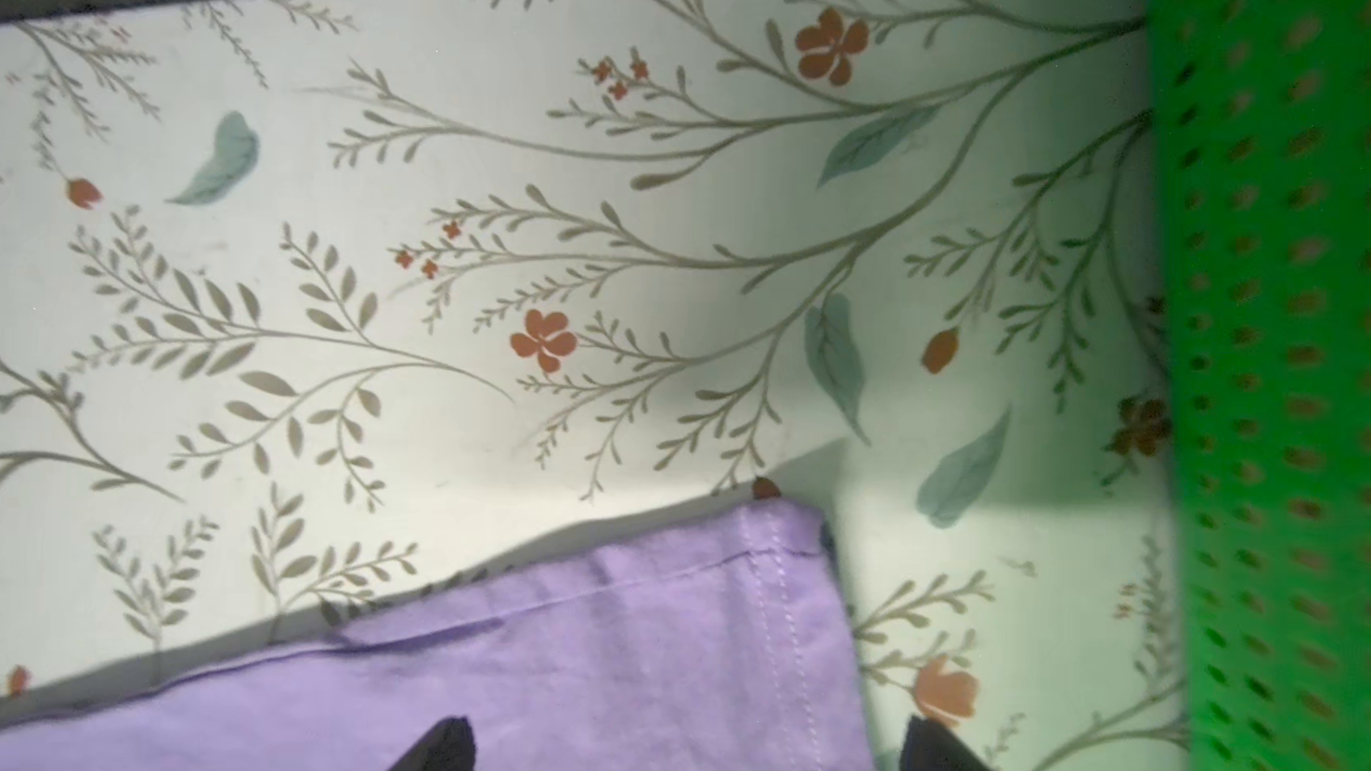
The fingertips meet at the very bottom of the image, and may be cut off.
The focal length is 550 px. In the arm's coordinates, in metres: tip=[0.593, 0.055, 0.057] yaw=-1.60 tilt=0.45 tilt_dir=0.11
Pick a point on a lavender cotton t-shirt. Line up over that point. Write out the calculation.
Lavender cotton t-shirt: pixel (645, 671)
Spot straight below the gripper: (696, 649)
Gap right in the image ≈ -0.013 m
Gap up in the image ≈ -0.005 m
Image right, in the arm's axes = (cos(yaw), sin(yaw)) = (cos(-1.60), sin(-1.60)) = (-0.029, -1.000)
Image up, in the arm's axes = (-sin(yaw), cos(yaw)) = (1.000, -0.029)
Move = gap right × image right + gap up × image up = -0.013 × (-0.029, -1.000) + (-0.005) × (1.000, -0.029) = (-0.005, 0.013) m
Goal = tip + move = (0.593, 0.055) + (-0.005, 0.013) = (0.588, 0.068) m
Length of the move = √((-0.005)² + 0.013²) = 0.014 m
Lined up before the move (within 0.02 m)? 0.014 < 0.02, so yes
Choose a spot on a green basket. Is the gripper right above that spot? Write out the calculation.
Green basket: pixel (1325, 71)
Spot straight below the gripper: (696, 649)
Gap right in the image ≈ 0.095 m
Gap up in the image ≈ 0.101 m
Image right, in the arm's axes = (cos(yaw), sin(yaw)) = (cos(-1.60), sin(-1.60)) = (-0.029, -1.000)
Image up, in the arm's axes = (-sin(yaw), cos(yaw)) = (1.000, -0.029)
Move = gap right × image right + gap up × image up = 0.095 × (-0.029, -1.000) + 0.101 × (1.000, -0.029) = (0.098, -0.098) m
Goal = tip + move = (0.593, 0.055) + (0.098, -0.098) = (0.691, -0.043) m
Length of the move = √(0.098² + (-0.098)²) = 0.139 m
Lined up (within 0.02 m)? 0.139 ≥ 0.02, so no
